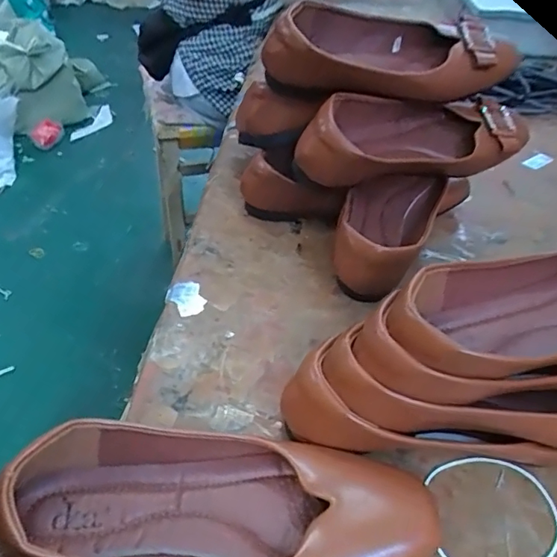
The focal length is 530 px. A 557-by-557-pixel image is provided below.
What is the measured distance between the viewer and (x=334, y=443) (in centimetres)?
31.8

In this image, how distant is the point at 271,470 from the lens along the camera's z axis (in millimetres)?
326

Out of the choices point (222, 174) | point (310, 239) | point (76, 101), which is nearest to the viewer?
point (310, 239)

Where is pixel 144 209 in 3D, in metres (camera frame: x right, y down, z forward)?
(-0.444, -0.229, 1.750)

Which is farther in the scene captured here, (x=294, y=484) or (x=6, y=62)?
(x=6, y=62)

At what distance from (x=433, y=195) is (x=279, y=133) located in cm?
16.6

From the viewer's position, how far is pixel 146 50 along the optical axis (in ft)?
3.967

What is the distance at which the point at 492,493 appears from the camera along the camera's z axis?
0.327 metres

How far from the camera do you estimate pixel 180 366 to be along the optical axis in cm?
40.1

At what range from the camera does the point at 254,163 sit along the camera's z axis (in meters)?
0.531

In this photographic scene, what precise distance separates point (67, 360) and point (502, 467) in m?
1.164

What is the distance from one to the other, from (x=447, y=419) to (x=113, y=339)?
1170 mm

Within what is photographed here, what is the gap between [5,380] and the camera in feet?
4.127

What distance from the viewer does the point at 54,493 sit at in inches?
12.02

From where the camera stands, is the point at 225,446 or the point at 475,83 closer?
the point at 225,446

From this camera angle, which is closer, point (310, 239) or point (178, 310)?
point (178, 310)

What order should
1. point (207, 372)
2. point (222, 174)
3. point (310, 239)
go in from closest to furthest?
point (207, 372)
point (310, 239)
point (222, 174)

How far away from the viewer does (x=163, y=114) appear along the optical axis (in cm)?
115.5

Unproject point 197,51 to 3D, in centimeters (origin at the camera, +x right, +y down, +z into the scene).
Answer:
(-16.3, -45.6, 106.3)

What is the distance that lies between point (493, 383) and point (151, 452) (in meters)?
0.200

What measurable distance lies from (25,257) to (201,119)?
814mm

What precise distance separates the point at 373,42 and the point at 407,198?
0.149 m

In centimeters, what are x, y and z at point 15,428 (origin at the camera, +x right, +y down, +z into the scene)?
(-60.0, 34.3, 120.4)
